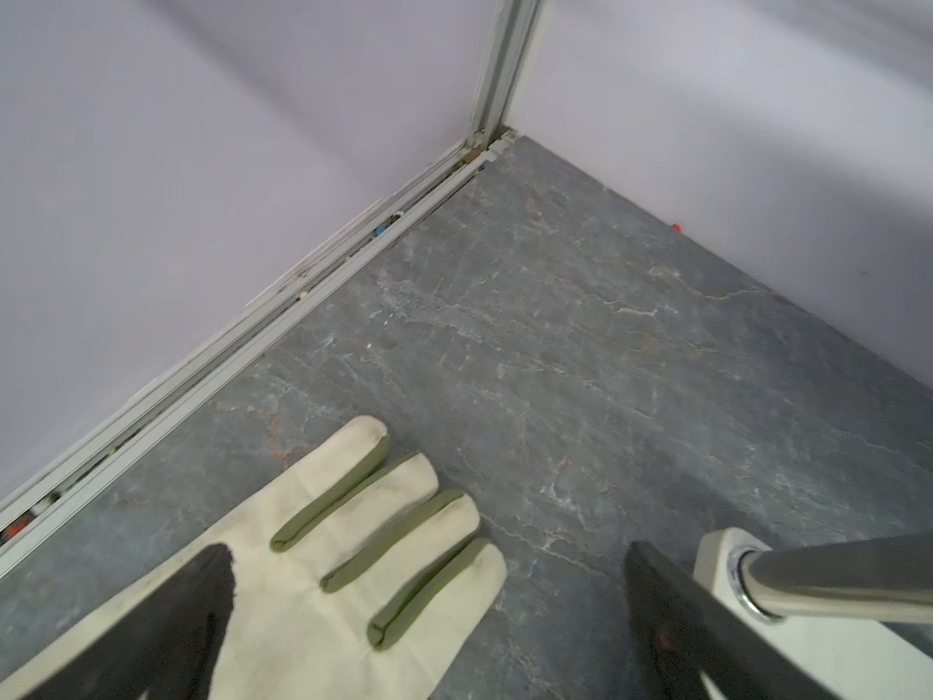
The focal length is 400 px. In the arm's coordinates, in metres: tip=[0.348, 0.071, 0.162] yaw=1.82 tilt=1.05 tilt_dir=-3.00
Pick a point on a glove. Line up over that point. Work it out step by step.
Glove: at (339, 574)
Where the gripper would land: (372, 593)
Gap right in the image ≈ -0.018 m
Gap up in the image ≈ 0.009 m
Image right, in the arm's axes = (cos(yaw), sin(yaw)) = (cos(1.82), sin(1.82)) = (-0.247, 0.969)
Image up, in the arm's axes = (-sin(yaw), cos(yaw)) = (-0.969, -0.247)
Move = gap right × image right + gap up × image up = -0.018 × (-0.247, 0.969) + 0.009 × (-0.969, -0.247) = (-0.004, -0.020) m
Target = tip + move = (0.348, 0.071) + (-0.004, -0.020) = (0.344, 0.051) m
Distance to move = √((-0.004)² + (-0.020)²) = 0.02040 m
Lined up before moving (within 0.02 m)? 0.02040 ≥ 0.02, so no
